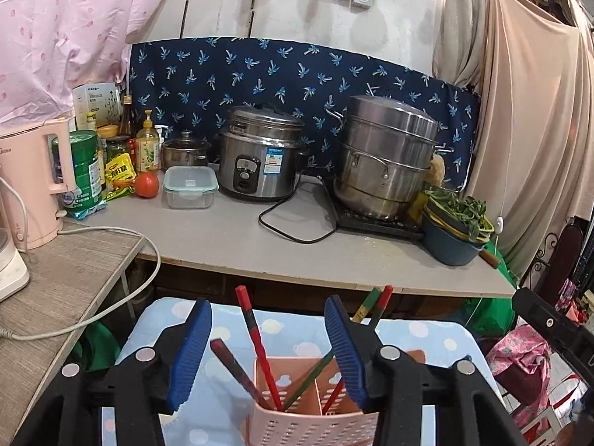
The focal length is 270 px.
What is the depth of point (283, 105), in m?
0.907
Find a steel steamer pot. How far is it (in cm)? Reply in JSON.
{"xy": [388, 139], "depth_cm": 59.6}
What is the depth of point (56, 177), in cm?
43.2
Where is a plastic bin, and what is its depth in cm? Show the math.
Position in the image: (189, 187)
Endpoints: (163, 187), (217, 187)
Apparent span = 217 − 163 = 54 px
Physical span ≈ 14.2 cm
Depth = focal length × physical span ÷ apparent span = 270 × 14.2 ÷ 54 = 71.0 cm
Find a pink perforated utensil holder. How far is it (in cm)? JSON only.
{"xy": [301, 432], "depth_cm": 20.3}
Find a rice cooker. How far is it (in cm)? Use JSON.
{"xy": [262, 149], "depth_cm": 70.3}
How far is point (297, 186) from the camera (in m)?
0.889
